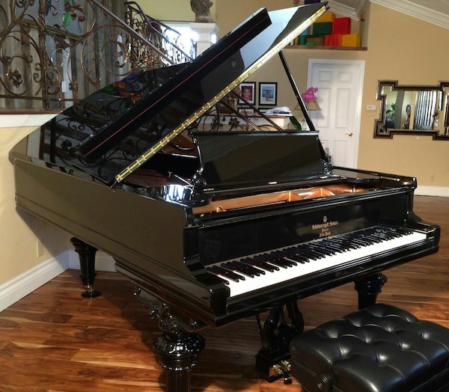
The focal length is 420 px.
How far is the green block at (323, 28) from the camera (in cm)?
754.7
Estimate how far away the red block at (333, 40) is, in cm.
747.3
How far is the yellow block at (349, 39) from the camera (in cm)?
738.7
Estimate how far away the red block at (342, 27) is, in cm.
758.2
